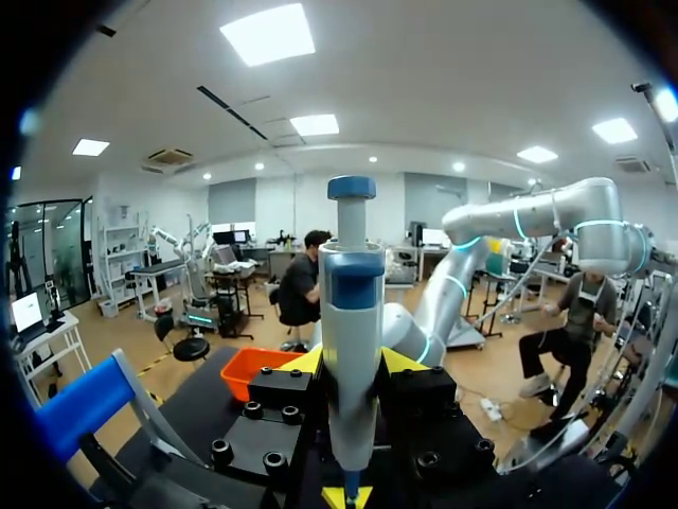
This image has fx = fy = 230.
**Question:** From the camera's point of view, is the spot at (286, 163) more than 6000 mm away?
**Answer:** No

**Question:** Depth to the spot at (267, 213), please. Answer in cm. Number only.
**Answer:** 527.7

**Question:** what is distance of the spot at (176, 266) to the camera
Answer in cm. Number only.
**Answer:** 257.8

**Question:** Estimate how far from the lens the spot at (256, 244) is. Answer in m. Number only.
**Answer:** 5.295

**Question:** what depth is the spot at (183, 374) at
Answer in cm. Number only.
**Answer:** 141.3

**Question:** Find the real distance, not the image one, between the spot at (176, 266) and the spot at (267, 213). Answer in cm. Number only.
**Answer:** 303.9

